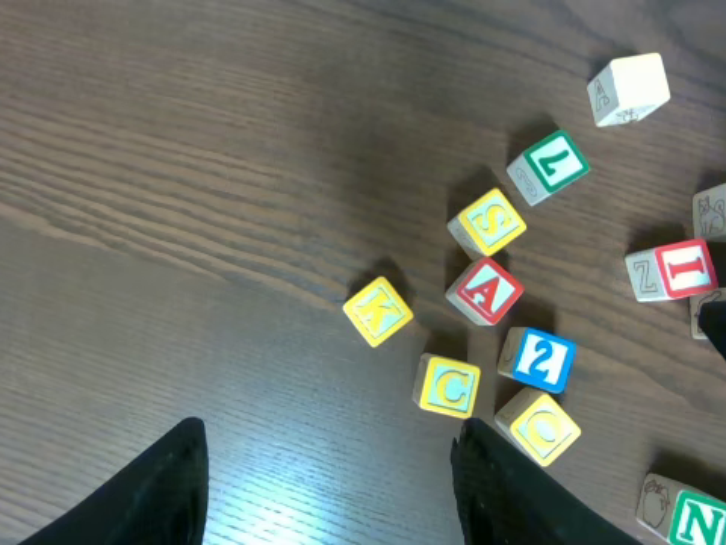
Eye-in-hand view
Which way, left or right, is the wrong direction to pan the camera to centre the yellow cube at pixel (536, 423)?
Left.
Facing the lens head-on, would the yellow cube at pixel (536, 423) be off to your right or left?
Left.
